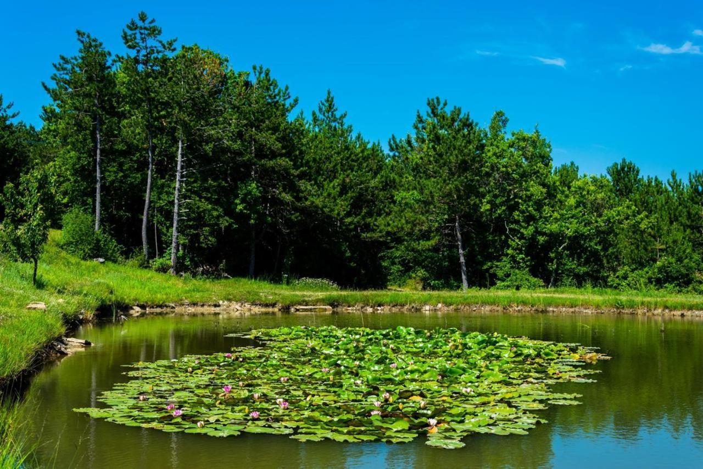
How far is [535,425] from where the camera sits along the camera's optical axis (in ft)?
25.2

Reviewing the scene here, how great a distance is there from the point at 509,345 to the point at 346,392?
611 centimetres

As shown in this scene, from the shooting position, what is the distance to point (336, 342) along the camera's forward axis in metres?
13.7

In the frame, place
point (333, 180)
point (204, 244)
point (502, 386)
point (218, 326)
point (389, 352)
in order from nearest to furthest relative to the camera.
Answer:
point (502, 386) < point (389, 352) < point (218, 326) < point (204, 244) < point (333, 180)

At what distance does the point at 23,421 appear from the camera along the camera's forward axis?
7.68 metres

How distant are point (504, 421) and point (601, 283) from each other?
111 feet

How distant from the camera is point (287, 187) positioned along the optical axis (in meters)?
38.4

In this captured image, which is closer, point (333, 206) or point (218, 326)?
point (218, 326)

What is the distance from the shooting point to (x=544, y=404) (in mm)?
8758

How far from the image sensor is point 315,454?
6480 mm

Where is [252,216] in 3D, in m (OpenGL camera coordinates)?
(-6.40, 1.17, -35.84)

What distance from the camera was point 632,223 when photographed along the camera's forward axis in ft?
130

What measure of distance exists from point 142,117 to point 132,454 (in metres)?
32.2

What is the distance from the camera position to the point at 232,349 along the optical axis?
13516 mm

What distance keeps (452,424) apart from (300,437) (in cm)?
201

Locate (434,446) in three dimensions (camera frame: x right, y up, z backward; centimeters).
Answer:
(100, -255, -669)

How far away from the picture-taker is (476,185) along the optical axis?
37.8 meters

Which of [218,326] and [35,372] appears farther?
[218,326]

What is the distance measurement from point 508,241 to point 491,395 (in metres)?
33.1

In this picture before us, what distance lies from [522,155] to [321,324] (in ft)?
90.3

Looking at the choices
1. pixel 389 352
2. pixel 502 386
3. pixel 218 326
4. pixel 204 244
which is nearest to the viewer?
pixel 502 386

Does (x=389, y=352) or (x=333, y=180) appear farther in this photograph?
(x=333, y=180)

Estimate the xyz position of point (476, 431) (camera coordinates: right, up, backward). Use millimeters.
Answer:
(1638, -2584, -7277)
